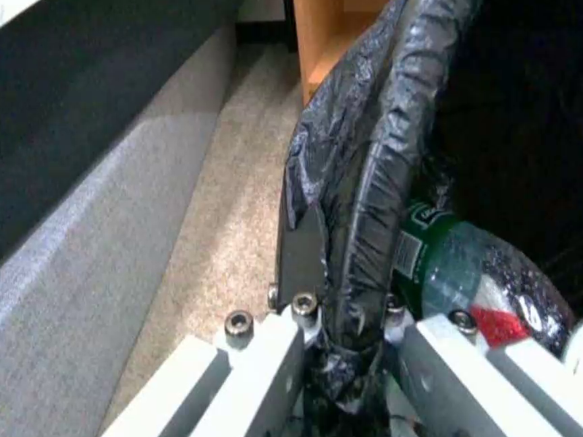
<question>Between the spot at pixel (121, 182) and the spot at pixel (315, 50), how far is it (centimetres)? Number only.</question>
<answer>43.3</answer>
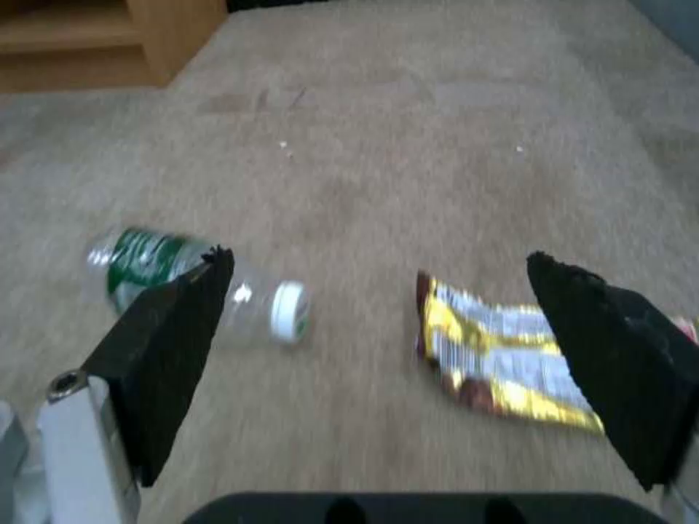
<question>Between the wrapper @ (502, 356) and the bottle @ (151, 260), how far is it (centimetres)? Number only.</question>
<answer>26.8</answer>
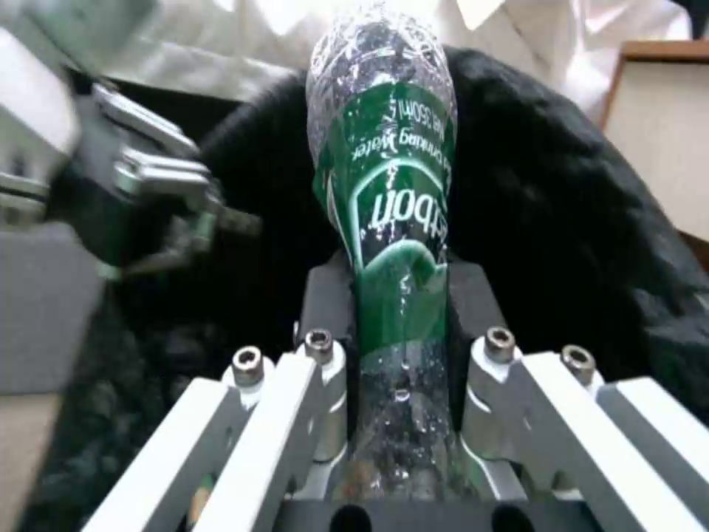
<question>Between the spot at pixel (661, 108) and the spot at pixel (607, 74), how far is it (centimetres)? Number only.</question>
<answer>15.7</answer>
